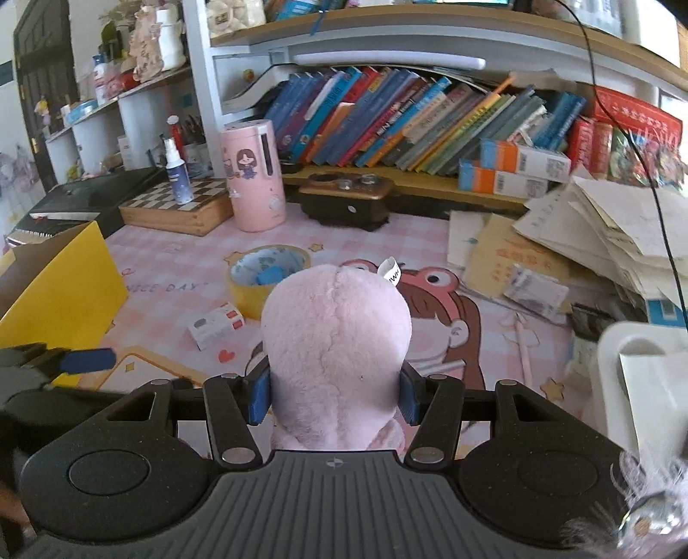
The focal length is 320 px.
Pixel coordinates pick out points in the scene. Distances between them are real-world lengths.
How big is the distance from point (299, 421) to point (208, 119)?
598 millimetres

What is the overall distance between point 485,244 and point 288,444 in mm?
362

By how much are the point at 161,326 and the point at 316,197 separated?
276mm

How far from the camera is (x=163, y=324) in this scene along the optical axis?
0.329 metres

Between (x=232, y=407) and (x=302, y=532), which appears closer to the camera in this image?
(x=302, y=532)

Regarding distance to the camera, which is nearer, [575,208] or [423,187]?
[575,208]

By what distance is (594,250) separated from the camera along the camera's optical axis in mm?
281

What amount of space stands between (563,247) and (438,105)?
0.972 ft

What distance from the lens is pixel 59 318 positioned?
0.243 meters

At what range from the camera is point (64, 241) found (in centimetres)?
32.0

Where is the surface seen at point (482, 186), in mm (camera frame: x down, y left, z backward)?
(-153, -230, -440)

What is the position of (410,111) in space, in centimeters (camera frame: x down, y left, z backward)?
(-28.8, -12.8, -46.3)

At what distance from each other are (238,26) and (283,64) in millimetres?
117

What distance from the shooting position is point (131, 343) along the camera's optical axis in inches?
12.10

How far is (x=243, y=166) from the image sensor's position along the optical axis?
0.417m

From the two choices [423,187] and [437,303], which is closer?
[437,303]

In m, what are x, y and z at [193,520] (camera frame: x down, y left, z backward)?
(0.038, 0.023, -0.038)

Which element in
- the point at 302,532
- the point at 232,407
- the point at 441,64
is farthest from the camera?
the point at 441,64

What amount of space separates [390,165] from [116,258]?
52.8 cm

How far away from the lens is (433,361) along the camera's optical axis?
0.262 m

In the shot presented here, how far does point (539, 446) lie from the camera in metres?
0.053

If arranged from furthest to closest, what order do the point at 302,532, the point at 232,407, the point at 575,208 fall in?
1. the point at 575,208
2. the point at 232,407
3. the point at 302,532

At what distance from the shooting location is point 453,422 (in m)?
0.067
